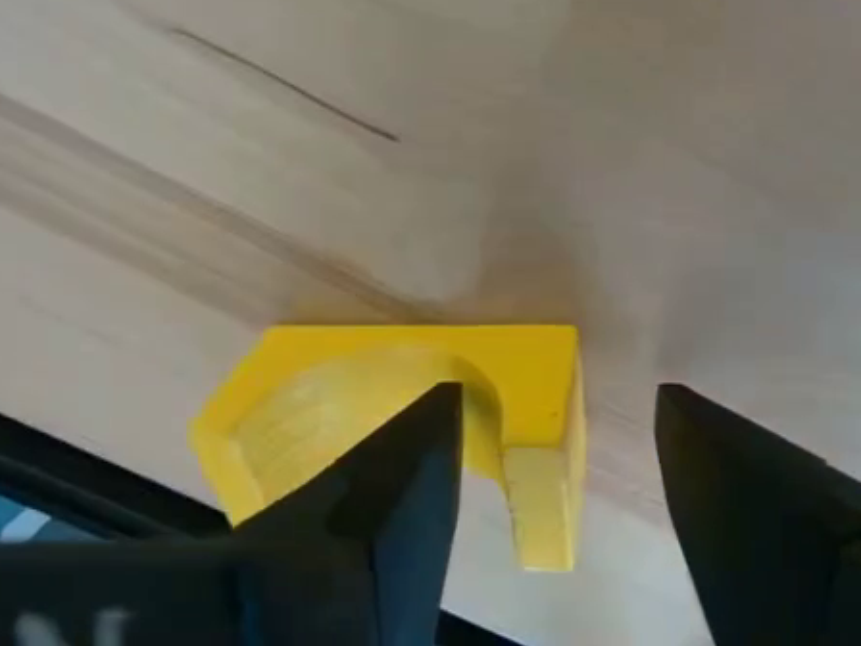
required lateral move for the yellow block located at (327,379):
left
